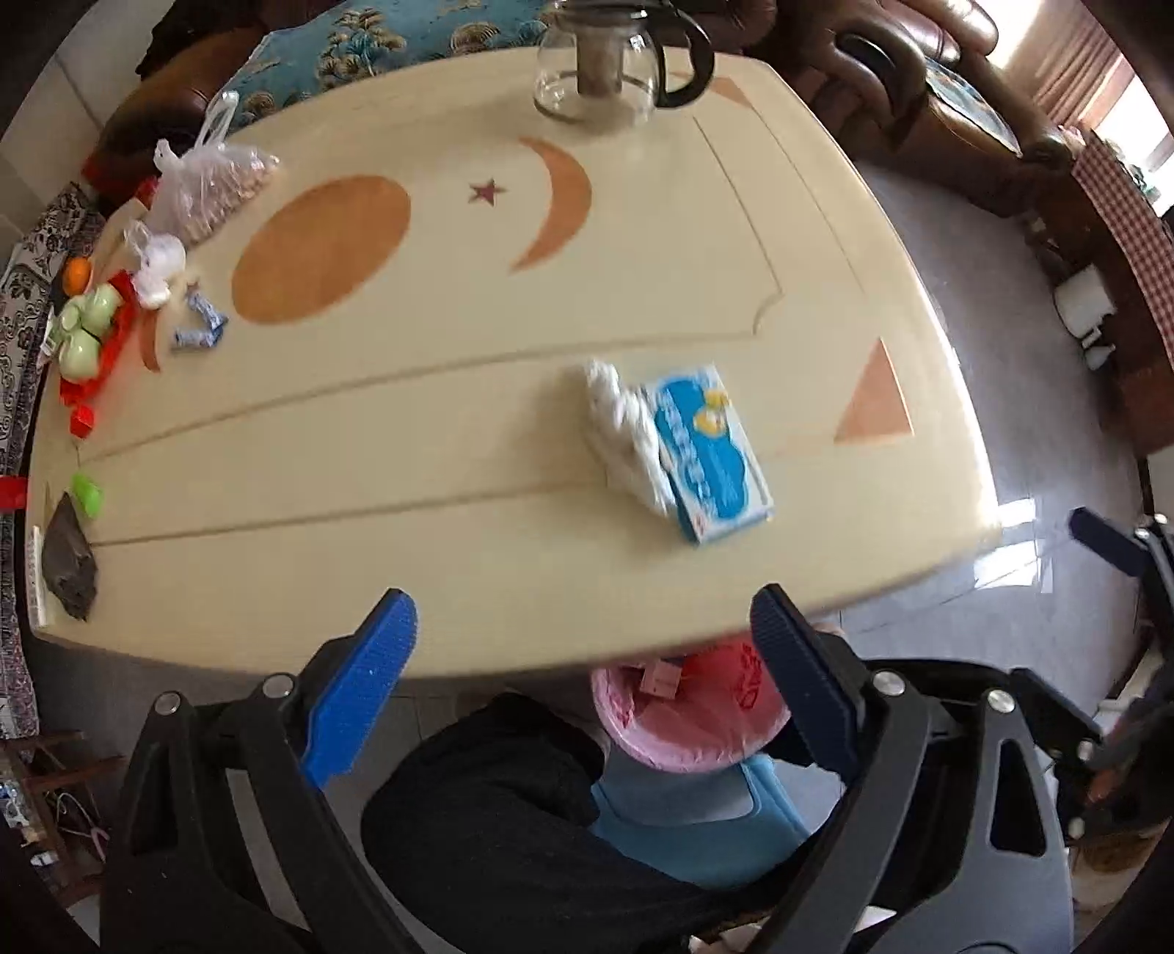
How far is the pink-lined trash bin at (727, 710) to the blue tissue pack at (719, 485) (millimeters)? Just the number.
412
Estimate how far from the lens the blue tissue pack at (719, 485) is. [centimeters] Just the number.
28.7
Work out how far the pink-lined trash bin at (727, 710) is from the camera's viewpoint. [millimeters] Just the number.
531
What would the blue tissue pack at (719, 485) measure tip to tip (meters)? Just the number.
0.114
